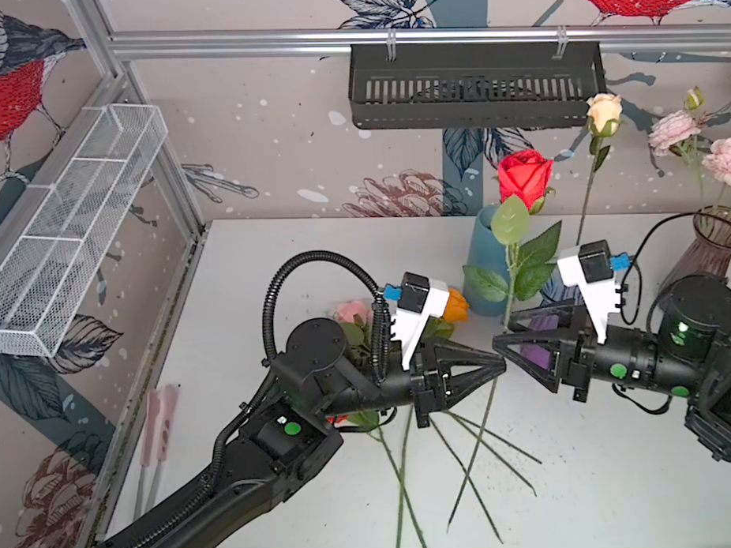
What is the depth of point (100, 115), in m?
0.912
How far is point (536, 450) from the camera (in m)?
0.915
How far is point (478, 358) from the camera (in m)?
0.604
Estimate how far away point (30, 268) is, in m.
0.758
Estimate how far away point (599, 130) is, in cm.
79.8
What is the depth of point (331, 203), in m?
1.276
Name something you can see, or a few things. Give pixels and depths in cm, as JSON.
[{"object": "white wire mesh basket", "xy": [26, 317], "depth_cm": 70.4}, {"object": "black hanging basket shelf", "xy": [451, 82], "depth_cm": 110.3}]
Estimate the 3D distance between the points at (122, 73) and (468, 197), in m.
0.691
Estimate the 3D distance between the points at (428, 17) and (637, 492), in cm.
83.6
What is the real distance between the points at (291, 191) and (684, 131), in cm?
78.7
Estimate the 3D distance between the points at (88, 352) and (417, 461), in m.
0.562
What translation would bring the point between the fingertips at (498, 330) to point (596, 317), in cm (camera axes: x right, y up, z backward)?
8.7, 1.9, 6.2
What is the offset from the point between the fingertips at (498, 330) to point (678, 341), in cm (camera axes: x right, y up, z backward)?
14.7, 0.1, 10.7
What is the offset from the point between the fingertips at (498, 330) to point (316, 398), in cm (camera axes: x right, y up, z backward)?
-18.1, -5.8, 6.4
